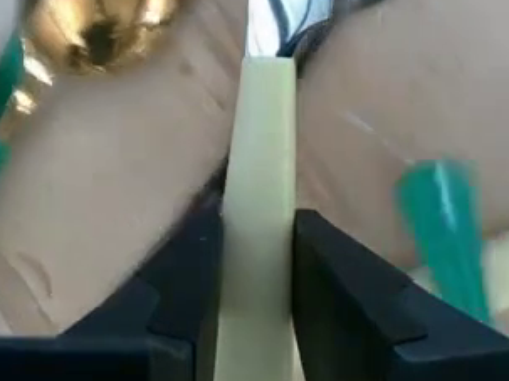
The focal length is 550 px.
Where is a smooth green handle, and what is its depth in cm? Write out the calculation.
Pixel: (437, 192)
Edges: (419, 248), (480, 240)
Span in pixels = sqrt((480 - 419)^2 + (248 - 240)^2) = 62 px
Real span ≈ 1.9 cm
Distance = focal length * real span / span in pixels = 550 * 1.9 / 62 = 16.9 cm
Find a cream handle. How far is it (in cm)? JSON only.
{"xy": [254, 358], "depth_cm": 9.7}
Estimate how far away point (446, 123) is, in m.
0.17
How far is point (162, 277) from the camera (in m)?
0.07
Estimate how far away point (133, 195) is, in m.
0.18
